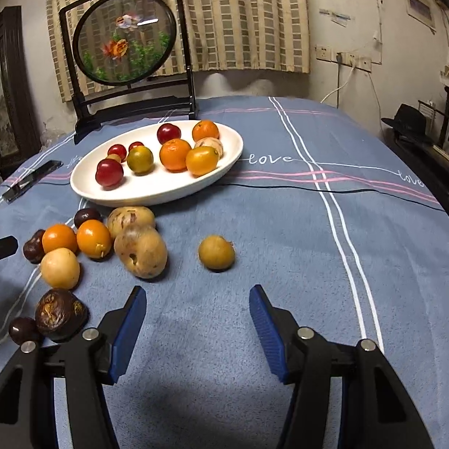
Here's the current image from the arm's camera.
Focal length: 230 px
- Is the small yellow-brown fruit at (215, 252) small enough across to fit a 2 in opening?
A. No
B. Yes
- B. Yes
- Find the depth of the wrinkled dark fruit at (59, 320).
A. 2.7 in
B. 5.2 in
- B. 5.2 in
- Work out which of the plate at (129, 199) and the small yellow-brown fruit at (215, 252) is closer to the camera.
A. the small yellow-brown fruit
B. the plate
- A. the small yellow-brown fruit
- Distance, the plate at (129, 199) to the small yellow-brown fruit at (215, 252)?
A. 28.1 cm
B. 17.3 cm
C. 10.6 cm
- C. 10.6 cm
